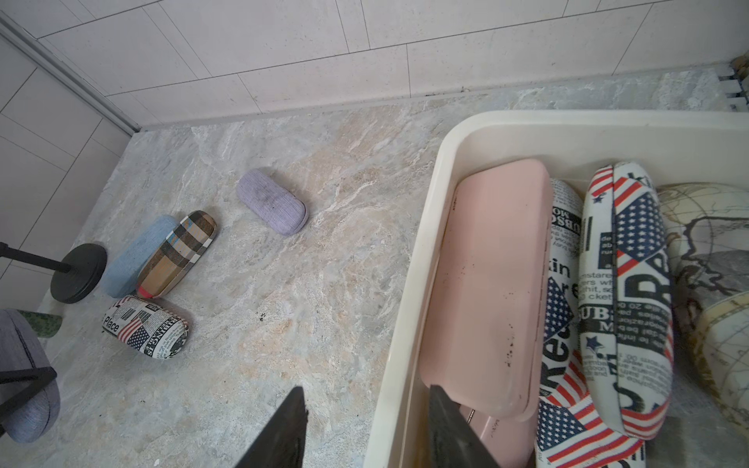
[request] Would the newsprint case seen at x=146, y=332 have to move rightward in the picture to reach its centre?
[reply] yes
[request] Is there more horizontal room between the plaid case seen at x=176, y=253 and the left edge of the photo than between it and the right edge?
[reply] no
